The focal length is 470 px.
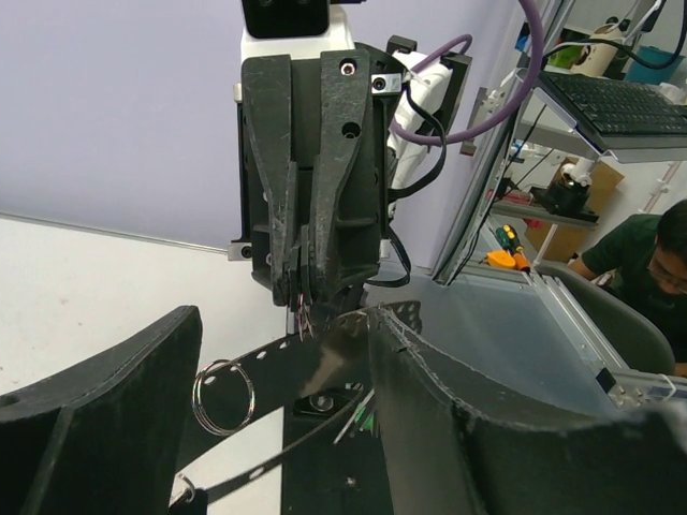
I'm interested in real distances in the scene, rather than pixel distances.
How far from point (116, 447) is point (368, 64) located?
18.1 cm

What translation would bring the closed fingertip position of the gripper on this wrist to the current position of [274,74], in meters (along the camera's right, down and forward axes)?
(-0.011, -0.100, 0.056)

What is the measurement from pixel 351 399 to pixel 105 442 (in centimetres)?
54.4

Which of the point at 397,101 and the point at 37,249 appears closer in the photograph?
the point at 397,101

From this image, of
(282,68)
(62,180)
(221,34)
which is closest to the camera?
(282,68)

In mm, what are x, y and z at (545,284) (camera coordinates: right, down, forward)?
(413, 57, 995)

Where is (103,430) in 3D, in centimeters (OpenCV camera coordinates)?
(-4.1, 2.9, 7.4)

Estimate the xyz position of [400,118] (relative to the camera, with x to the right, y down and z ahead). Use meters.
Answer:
(0.053, -0.131, 0.446)

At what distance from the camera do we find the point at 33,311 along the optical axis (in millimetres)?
580

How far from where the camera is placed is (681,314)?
134.2 centimetres

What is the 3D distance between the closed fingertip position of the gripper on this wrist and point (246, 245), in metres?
0.086

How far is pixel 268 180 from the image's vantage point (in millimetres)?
180

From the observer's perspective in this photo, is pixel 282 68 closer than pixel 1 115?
Yes

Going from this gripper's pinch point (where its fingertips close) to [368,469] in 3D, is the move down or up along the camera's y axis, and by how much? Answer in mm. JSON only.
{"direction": "down", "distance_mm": 220}

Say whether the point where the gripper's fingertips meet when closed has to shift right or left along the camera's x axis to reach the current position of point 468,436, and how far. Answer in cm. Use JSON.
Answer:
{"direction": "right", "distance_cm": 3.6}

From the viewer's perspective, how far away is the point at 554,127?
79.7 centimetres

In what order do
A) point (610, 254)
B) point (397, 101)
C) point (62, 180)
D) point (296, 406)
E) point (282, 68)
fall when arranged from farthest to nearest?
point (610, 254) > point (62, 180) > point (296, 406) > point (397, 101) > point (282, 68)

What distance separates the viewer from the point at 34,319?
569 millimetres

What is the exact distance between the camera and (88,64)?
68.0 cm

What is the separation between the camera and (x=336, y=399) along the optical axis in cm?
59.1

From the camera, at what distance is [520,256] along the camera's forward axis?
110.0 centimetres

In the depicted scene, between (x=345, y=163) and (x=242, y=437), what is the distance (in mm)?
428

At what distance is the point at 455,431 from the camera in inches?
2.63

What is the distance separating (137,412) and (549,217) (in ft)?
4.922

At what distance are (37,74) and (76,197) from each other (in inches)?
8.35

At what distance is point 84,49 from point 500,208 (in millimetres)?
1108

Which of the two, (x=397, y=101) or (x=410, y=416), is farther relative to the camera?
(x=397, y=101)
